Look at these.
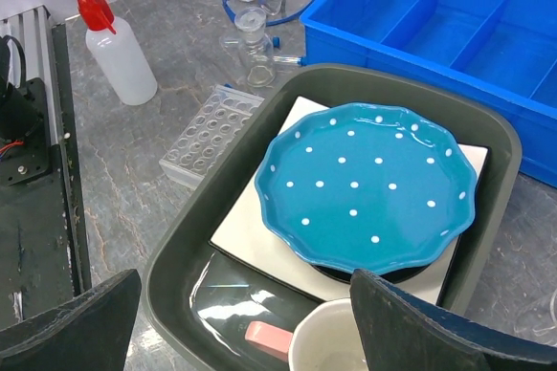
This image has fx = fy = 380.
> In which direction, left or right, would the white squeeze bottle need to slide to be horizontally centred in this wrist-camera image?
right
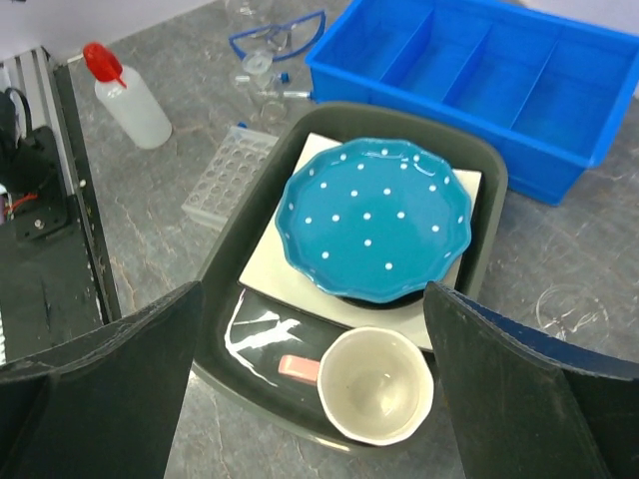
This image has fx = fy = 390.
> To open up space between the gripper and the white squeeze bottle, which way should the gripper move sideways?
right
